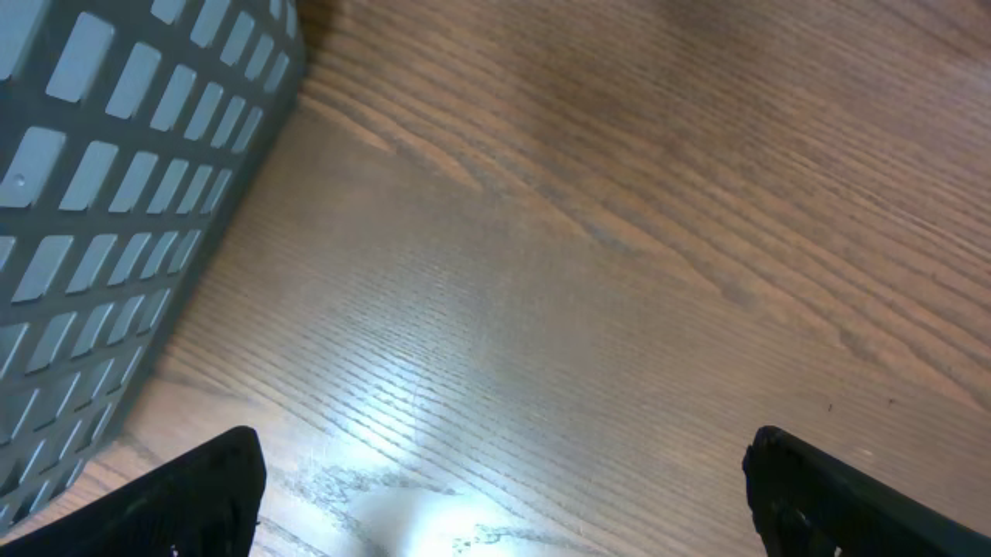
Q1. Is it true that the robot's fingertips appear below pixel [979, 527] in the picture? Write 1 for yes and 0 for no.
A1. 0

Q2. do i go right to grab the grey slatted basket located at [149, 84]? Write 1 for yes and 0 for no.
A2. 0

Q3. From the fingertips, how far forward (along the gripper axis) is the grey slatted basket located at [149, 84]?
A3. ~4.6 inches

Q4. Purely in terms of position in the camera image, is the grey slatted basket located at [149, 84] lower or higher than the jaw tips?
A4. higher

